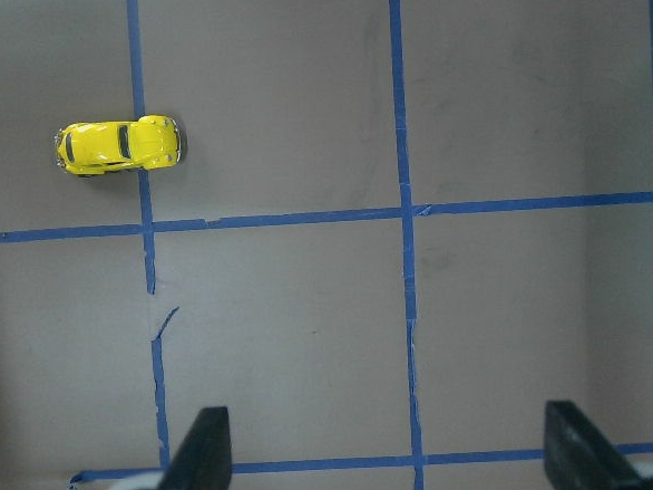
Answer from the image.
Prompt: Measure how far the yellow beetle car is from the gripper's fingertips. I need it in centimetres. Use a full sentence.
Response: The yellow beetle car is located 39.1cm from the end effector's fingertips.

